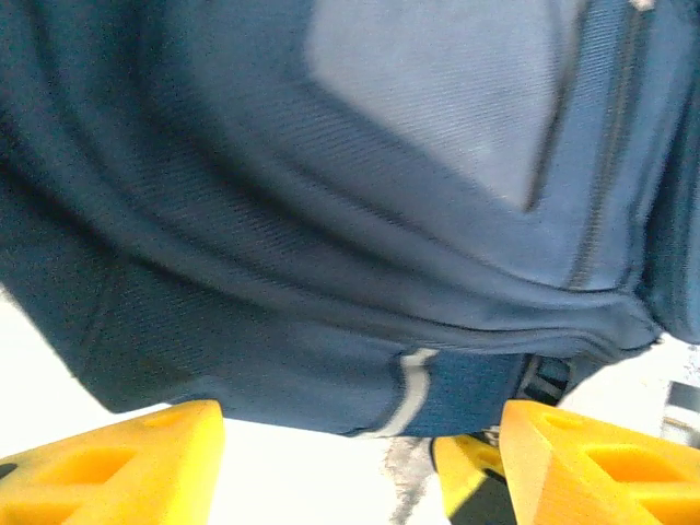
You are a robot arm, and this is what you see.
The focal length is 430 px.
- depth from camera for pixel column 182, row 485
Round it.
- It's 3 in away.
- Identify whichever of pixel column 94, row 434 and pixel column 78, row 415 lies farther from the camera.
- My answer is pixel column 78, row 415.
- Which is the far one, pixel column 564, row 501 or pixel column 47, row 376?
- Probably pixel column 47, row 376.
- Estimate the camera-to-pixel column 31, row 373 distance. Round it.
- It's roughly 5 in from the lens.
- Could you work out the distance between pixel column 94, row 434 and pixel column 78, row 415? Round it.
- I'd say 3 in.
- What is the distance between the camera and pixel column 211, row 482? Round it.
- Around 3 in.
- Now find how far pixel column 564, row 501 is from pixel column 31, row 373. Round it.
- Close to 6 in.
